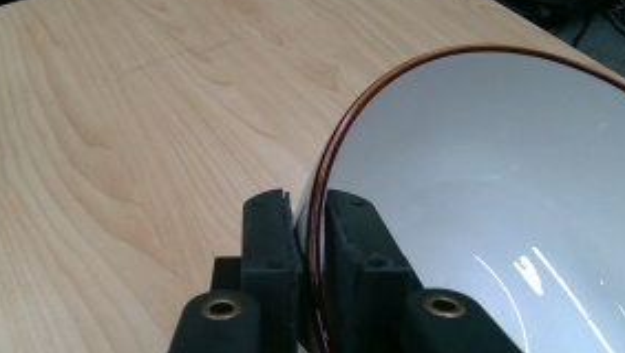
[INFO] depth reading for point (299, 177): 29 centimeters
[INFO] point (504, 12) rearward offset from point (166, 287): 19 centimeters
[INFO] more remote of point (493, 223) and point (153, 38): point (153, 38)
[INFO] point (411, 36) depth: 40 centimeters
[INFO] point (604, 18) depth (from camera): 170 centimeters
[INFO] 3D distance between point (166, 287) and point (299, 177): 10 centimeters
